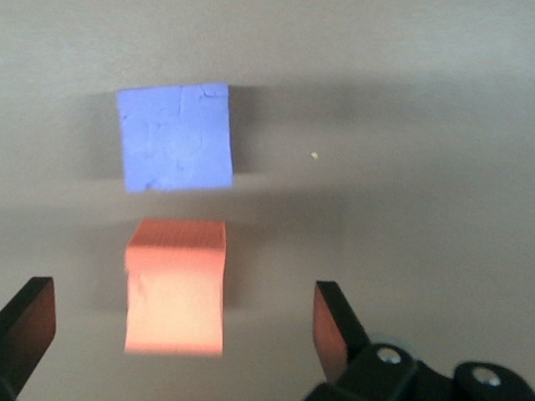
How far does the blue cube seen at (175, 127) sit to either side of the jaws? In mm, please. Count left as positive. 10
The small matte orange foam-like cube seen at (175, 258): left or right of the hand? left
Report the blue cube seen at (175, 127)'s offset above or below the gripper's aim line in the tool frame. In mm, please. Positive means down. -61
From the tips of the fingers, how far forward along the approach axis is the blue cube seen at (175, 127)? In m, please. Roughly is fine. 0.09
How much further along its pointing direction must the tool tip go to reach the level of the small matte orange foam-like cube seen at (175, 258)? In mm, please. 87
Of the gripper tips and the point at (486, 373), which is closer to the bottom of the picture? the point at (486, 373)
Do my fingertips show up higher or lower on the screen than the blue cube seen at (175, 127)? lower
